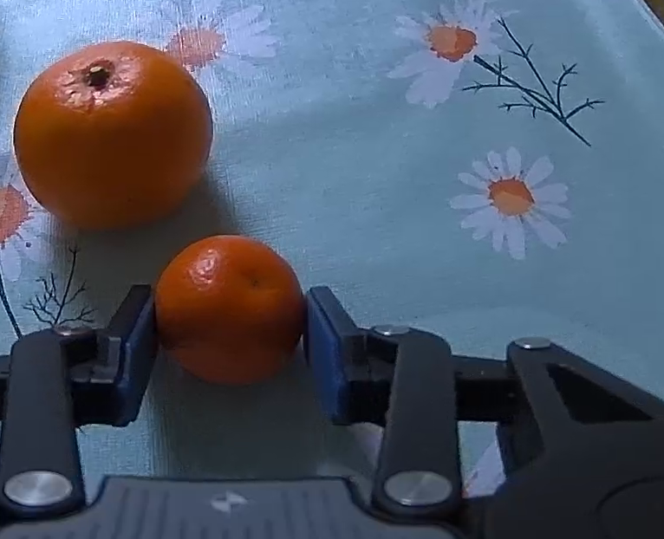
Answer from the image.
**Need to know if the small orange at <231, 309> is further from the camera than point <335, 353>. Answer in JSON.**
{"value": true}

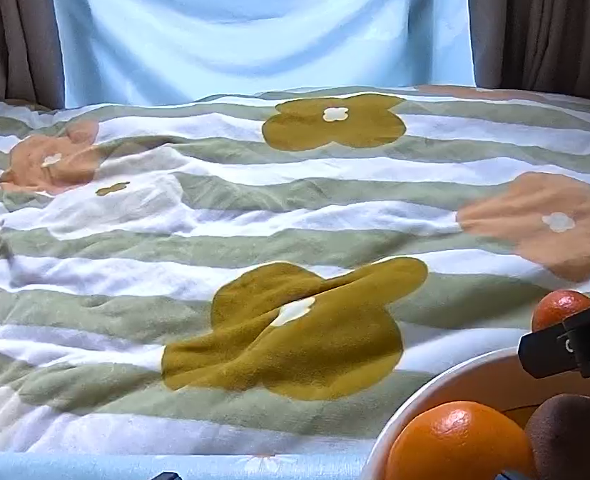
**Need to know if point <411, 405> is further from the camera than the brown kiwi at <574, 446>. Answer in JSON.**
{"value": true}

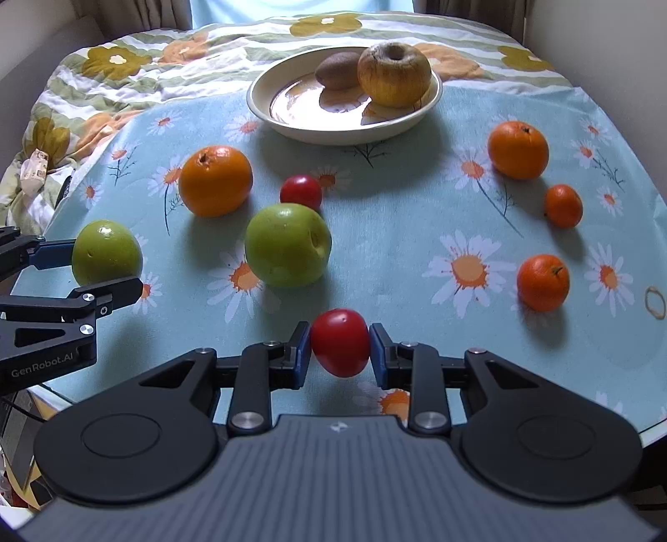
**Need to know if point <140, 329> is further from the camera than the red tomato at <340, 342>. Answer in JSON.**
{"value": true}

